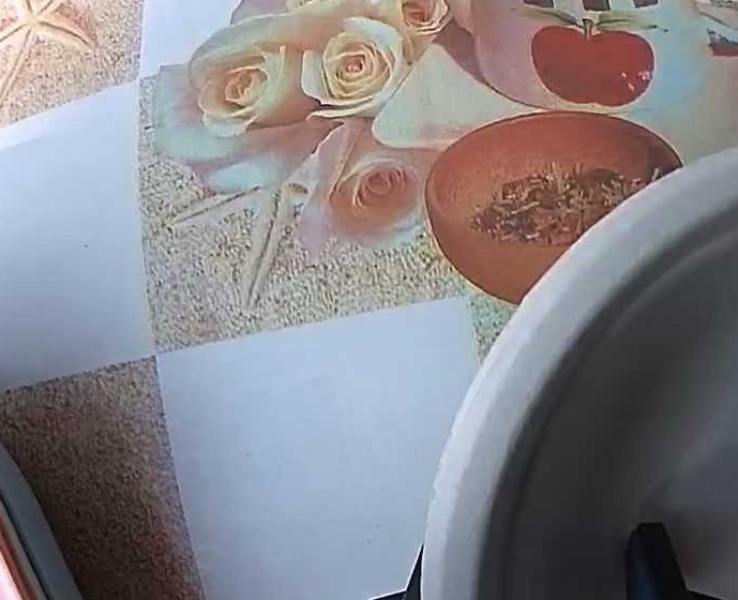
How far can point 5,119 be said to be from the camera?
16.3 centimetres

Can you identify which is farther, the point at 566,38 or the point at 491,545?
the point at 566,38

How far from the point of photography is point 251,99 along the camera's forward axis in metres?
0.154

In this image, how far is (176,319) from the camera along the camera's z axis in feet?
0.500

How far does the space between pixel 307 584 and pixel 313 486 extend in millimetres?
24

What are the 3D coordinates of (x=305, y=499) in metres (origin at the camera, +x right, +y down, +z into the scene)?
(-0.016, 0.044, 0.146)

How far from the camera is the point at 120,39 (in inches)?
6.31

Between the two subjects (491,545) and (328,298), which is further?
(328,298)

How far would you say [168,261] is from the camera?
0.504ft

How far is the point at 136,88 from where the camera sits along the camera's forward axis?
158mm

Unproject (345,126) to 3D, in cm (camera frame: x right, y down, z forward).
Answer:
(-0.7, -4.0, 15.1)

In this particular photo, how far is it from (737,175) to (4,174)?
174 millimetres

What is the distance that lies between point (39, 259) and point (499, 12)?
0.130 m

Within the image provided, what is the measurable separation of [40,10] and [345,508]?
0.165 m

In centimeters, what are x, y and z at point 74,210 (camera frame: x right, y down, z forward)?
(-7.7, -2.4, 15.8)

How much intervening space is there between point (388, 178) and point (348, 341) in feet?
0.123

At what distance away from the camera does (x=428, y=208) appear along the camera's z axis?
148 millimetres

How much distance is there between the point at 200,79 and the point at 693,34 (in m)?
0.123

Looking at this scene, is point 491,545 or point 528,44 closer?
point 491,545

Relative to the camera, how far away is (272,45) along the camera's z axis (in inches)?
6.10

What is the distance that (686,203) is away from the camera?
86 mm
